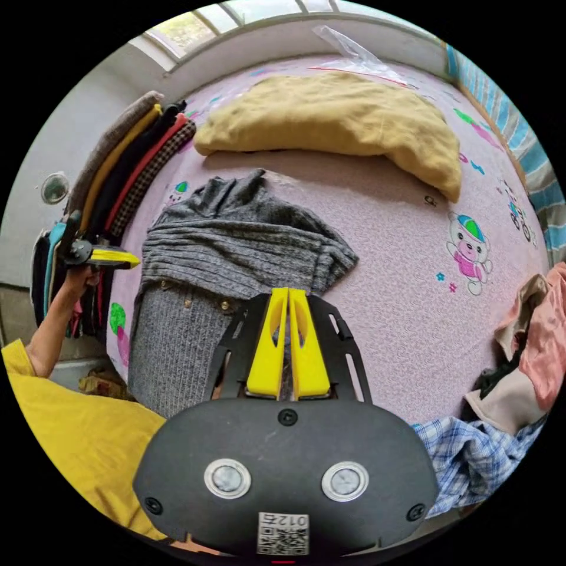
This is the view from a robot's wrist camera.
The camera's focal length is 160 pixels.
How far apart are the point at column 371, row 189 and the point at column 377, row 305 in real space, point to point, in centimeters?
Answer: Somewhere around 22.1 centimeters.
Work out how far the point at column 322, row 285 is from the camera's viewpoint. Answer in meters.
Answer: Around 0.245 meters.
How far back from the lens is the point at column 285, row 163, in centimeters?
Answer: Its depth is about 32.3 centimeters.
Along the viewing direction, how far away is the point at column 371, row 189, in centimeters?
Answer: Somewhere near 26.2 centimeters.
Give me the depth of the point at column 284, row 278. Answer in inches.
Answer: It's roughly 10.2 inches from the lens.
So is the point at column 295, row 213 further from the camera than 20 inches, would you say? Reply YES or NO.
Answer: NO.
